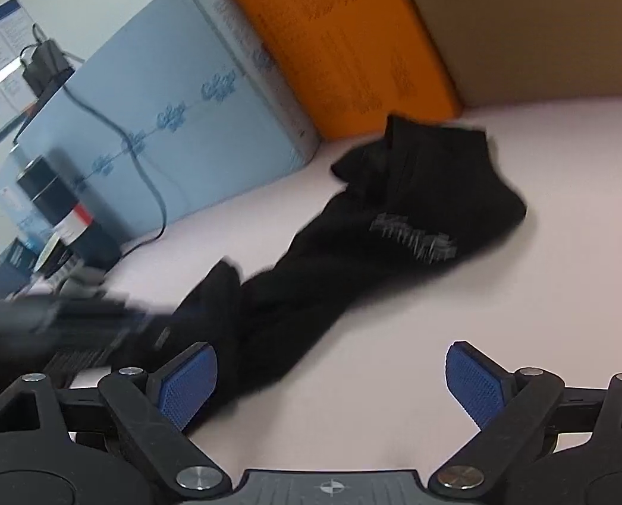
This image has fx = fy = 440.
Next: the surface at [577, 113] or the pale pink table located at [610, 233], which is closer to the camera? Answer: pale pink table located at [610, 233]
Checking: how far is the surface at [258, 85] from my camera right now in centimetres? Just the number. Answer: 50
What's nearer the camera in this picture, the surface at [51, 162] or the surface at [233, 44]? Answer: surface at [233, 44]
Find the distance between the surface at [8, 413] and the camera. Use centimetres. Just the number. Answer: 7
What's the camera depth reading for the surface at [348, 303] in centimetres? Just the number. Answer: 32
What is the distance between the camera and the surface at [497, 152] in centimetres? Just the number. Answer: 36
What's the spatial distance between the pale pink table located at [610, 233] and the surface at [348, 303] in centimetres? Just the number. Answer: 19
Work out how far the surface at [577, 113] is from the surface at [51, 162]. Use centimetres. Just the number. Answer: 77
